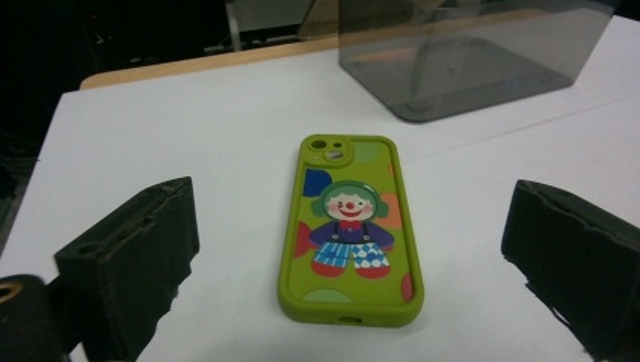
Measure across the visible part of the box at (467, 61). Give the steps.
Physical size ≈ 25.4 cm
Edge pixels: (340, 61), (586, 61)
Apparent size = 586 - 340 = 246 px
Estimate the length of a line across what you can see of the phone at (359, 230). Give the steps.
Physical size ≈ 7.4 cm
Edge pixels: (287, 228), (413, 232)
Apparent size = √((413 - 287)² + (232 - 228)²) = 126 px
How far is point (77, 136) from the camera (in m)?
0.294
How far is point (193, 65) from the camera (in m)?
0.447
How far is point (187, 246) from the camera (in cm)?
8.3
